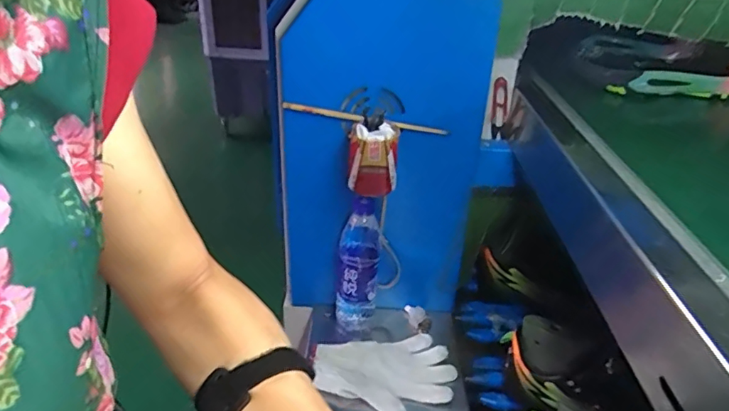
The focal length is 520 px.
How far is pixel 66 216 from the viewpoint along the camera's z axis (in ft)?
0.73

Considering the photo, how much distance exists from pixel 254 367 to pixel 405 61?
65.0cm

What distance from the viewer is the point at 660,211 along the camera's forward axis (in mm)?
444

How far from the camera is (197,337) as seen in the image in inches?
14.32

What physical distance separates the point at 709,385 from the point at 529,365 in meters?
0.44

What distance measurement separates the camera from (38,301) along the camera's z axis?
20.0 cm

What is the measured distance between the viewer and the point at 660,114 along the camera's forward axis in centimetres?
73.7

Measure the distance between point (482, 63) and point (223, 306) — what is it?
1.701ft

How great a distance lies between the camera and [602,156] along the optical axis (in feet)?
1.77

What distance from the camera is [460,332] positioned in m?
0.89

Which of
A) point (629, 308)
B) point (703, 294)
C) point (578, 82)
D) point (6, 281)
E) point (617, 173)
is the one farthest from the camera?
point (578, 82)

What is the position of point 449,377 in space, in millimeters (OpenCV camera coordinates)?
(123, 249, 752)

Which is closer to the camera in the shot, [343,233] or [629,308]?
[629,308]

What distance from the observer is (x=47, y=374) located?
0.20 m

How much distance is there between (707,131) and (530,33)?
0.928 feet

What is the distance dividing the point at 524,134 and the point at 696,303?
1.470ft

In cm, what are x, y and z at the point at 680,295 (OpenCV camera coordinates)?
(20.7, 5.9, 34.1)

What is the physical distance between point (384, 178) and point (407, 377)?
11.28 inches

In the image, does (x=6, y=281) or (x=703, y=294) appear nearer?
(x=6, y=281)

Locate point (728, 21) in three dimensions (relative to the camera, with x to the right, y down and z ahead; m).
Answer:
(0.459, -0.232, 0.657)

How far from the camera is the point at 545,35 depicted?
0.72 metres

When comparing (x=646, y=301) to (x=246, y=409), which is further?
(x=646, y=301)

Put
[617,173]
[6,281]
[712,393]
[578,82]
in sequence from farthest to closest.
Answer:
[578,82] > [617,173] > [712,393] > [6,281]
